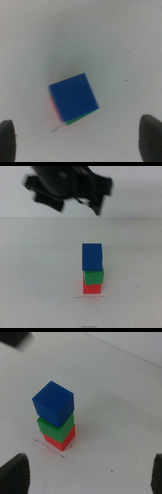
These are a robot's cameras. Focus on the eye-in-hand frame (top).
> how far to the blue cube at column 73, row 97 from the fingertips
0.133 m
